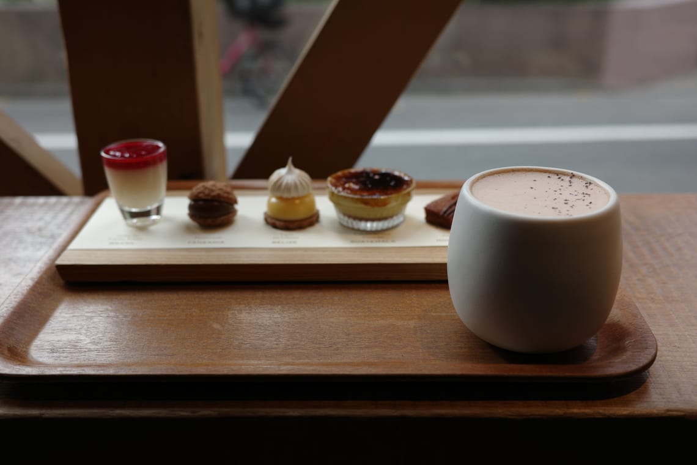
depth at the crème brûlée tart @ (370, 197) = 60.0 cm
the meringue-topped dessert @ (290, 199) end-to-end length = 4.4 cm
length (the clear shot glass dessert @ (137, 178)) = 5.6 cm
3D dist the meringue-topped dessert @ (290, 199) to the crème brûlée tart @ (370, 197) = 5.2 cm
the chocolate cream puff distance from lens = 62.0 cm
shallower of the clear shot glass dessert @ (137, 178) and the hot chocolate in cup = the hot chocolate in cup
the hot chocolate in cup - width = 8.3 cm
